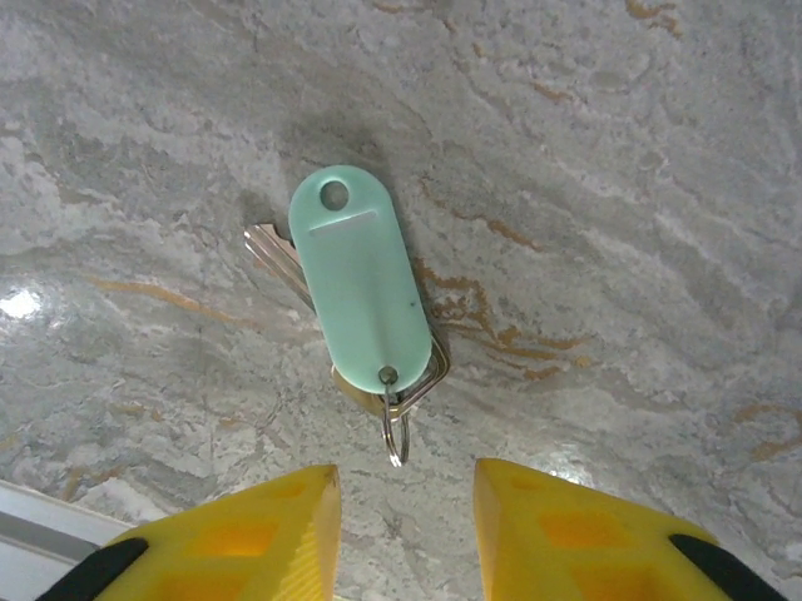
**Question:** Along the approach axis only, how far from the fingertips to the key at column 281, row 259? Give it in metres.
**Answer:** 0.032 m

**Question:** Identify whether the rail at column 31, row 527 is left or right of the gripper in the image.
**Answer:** Left

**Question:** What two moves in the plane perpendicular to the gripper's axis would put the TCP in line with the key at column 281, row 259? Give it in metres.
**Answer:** Left: 0.028 m, up: 0.034 m

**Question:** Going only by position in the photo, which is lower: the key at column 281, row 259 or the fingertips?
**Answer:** The fingertips

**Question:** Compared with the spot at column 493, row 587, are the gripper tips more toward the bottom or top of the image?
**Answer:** Top

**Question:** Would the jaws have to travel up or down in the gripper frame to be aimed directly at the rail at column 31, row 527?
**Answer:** Down

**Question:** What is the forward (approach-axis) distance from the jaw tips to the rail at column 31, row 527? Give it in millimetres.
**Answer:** 26 mm

